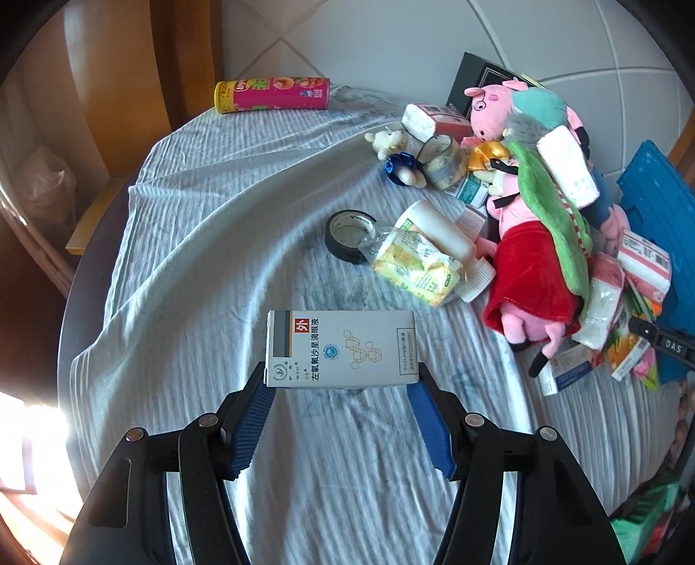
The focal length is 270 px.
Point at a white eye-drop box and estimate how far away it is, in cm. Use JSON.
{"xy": [341, 348], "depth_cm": 10.1}
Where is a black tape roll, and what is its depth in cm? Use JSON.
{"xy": [350, 235], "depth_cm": 26.5}
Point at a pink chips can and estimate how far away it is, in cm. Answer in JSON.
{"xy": [274, 94], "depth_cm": 36.2}
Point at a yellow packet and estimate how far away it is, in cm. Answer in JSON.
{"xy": [417, 270], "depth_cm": 22.3}
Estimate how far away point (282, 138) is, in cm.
35.1
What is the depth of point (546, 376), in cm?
21.5
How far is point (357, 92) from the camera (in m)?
0.494
